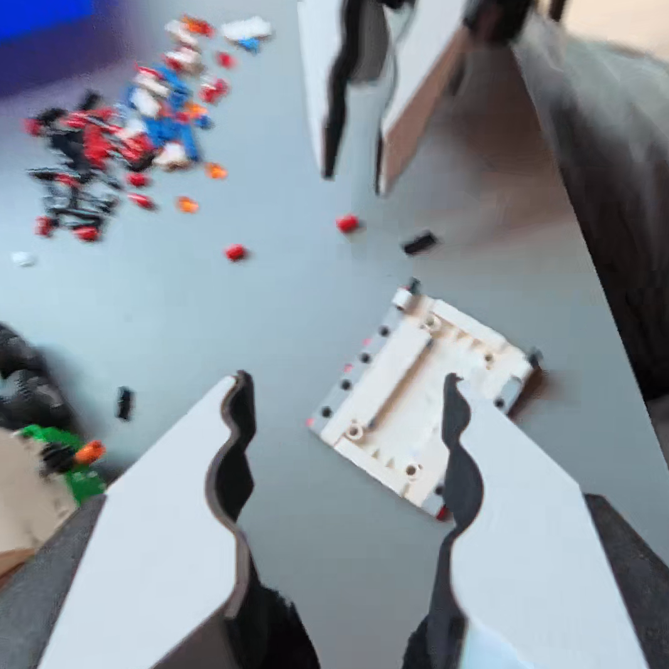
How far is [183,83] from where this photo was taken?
0.337 metres

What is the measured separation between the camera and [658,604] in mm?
64

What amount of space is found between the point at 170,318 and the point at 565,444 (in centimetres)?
20.8

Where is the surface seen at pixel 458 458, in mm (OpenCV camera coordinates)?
(25, 27, 100)

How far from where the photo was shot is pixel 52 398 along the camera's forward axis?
255 millimetres

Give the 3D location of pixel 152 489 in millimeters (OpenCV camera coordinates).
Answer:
(-34, 30, 91)

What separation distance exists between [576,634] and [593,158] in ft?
1.417

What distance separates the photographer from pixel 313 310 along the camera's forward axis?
0.875ft

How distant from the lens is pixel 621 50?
0.427 metres

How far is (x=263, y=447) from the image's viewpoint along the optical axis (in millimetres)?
241

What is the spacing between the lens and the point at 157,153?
318mm

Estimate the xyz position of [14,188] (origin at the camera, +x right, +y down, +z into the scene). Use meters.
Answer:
(-0.188, -0.079, 0.328)

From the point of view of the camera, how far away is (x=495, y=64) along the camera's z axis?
12.11 inches

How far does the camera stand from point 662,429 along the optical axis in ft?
1.174
